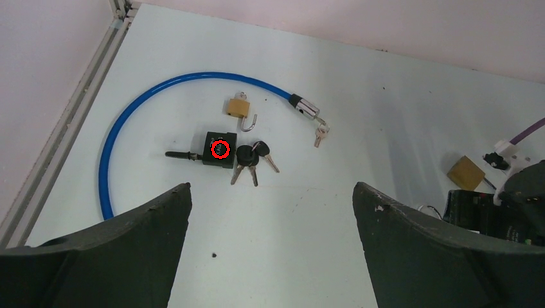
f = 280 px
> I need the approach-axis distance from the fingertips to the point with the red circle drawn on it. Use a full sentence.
Counting only the direction the gripper points, the point with the red circle drawn on it is ahead of the jaw tips by 199 millimeters.
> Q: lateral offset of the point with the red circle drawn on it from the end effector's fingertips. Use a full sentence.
Lining my fingers up with the point with the red circle drawn on it takes a sideways move of 81 millimeters left.
